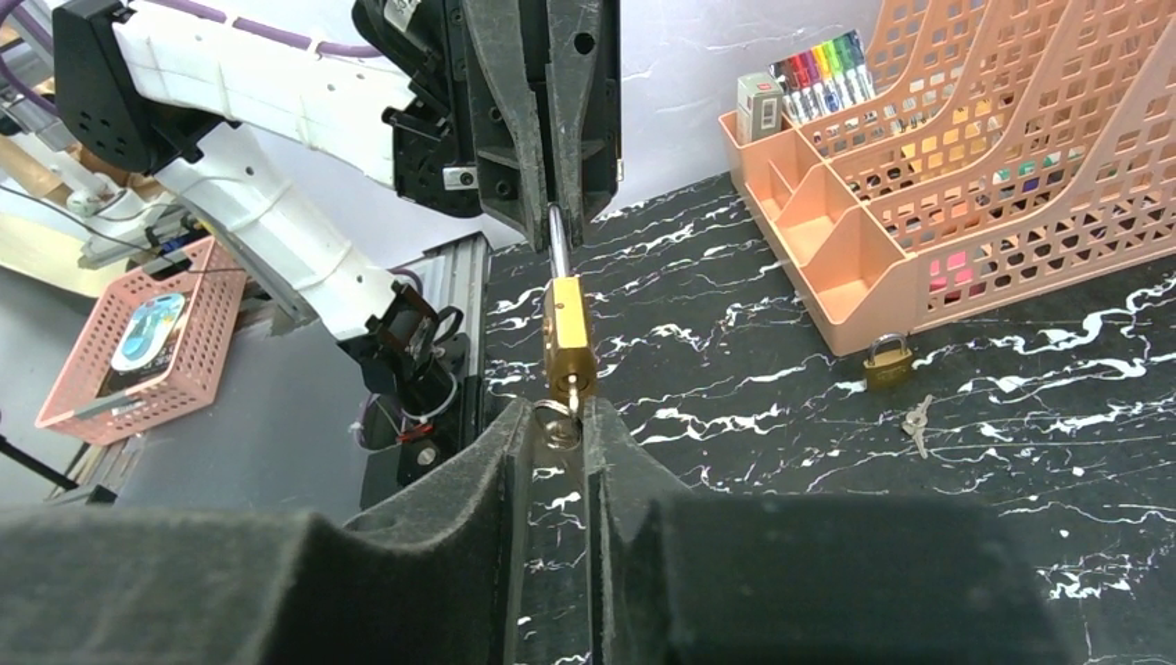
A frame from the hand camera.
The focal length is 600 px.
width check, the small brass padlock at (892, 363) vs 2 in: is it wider No
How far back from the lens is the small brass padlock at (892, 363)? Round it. 19 in
